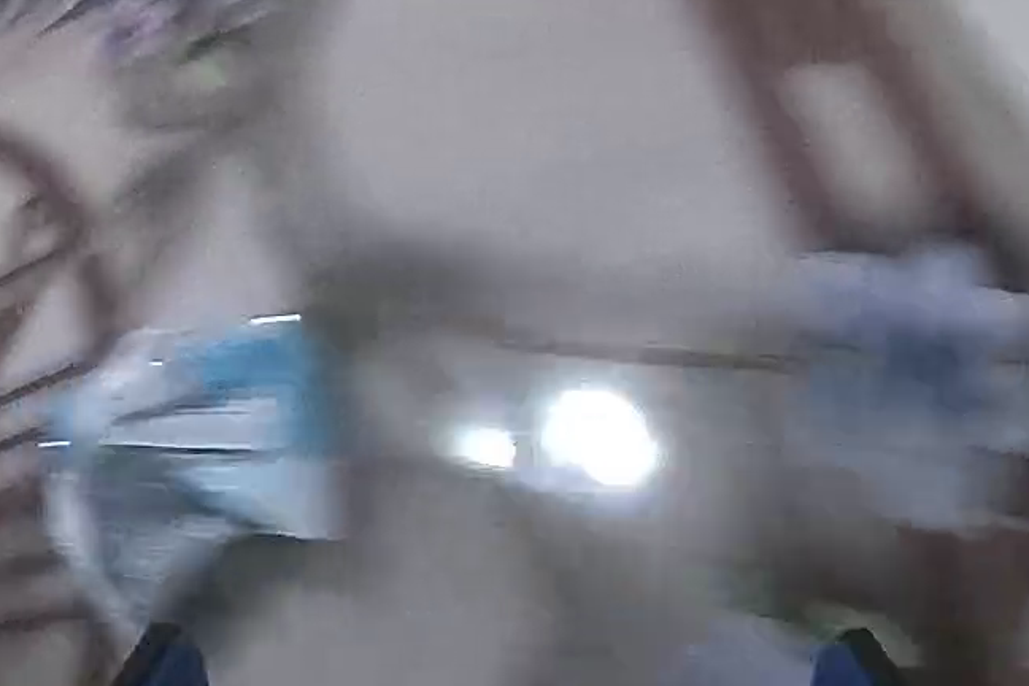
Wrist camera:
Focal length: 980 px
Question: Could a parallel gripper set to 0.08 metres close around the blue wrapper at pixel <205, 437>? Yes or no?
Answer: yes

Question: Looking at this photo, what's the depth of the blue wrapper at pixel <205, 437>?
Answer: about 20.5 centimetres

